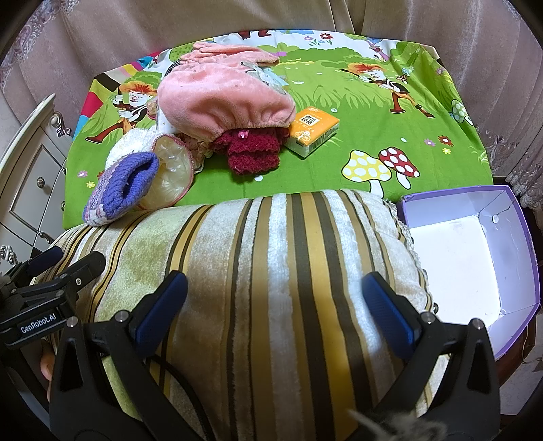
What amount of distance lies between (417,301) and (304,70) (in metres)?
0.487

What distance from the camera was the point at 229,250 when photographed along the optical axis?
12.1 cm

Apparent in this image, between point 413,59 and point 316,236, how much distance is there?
583 mm

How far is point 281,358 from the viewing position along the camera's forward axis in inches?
2.95

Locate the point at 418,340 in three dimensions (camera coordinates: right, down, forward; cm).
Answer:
(5.5, 4.9, 5.4)

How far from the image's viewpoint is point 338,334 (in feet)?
0.266

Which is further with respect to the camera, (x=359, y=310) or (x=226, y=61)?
(x=226, y=61)

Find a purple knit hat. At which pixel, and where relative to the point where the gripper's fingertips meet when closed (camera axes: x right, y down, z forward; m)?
(125,187), offset (-0.118, -0.055, 0.004)

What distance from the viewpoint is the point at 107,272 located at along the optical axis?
4.57 inches

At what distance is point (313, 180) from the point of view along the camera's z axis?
0.234 m

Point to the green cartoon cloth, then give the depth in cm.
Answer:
(339,101), 31.8 cm

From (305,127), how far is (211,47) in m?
0.253

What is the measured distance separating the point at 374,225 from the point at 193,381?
0.477ft

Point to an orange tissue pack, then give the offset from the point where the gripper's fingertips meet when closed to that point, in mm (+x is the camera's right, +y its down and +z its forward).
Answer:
(313,130), offset (47, -135, 109)

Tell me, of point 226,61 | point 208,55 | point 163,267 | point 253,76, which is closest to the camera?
point 163,267

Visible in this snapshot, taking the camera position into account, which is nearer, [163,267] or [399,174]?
[163,267]

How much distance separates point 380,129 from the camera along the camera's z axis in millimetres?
276

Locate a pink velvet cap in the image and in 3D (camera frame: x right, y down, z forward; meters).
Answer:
(223, 101), at (-0.047, -0.100, 0.169)

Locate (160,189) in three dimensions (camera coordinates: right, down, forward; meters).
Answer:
(-0.132, -0.025, 0.214)

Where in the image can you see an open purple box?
(519, 237)

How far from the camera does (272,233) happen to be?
0.424 feet

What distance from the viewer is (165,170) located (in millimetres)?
209
